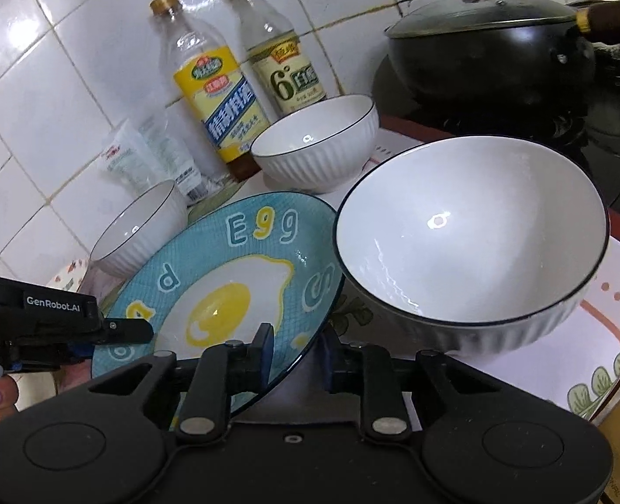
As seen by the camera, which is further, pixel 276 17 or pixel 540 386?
pixel 276 17

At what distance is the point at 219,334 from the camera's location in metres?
0.185

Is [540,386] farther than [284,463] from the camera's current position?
Yes

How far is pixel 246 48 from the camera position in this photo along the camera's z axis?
13.40 inches

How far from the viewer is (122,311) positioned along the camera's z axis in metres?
0.230

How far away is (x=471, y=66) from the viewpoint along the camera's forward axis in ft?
0.753

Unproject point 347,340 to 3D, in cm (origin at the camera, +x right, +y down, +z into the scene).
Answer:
(2.0, 4.6, 16.2)

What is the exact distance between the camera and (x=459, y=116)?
283 mm

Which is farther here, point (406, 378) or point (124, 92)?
point (124, 92)

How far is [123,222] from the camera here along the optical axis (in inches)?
13.09

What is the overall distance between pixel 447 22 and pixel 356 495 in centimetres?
33.8

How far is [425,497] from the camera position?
0.038 metres

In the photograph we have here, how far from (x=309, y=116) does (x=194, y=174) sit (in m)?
0.164

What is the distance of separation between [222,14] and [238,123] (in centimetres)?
16.3

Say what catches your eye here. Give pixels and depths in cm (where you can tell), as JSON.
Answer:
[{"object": "yellow label", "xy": [210, 86], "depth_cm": 32.2}, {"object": "glass lid", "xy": [487, 12]}]

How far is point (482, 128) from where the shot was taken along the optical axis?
0.276 m

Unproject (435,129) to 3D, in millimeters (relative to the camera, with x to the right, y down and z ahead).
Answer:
(127, -123, 293)

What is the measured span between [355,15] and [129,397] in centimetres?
51.0
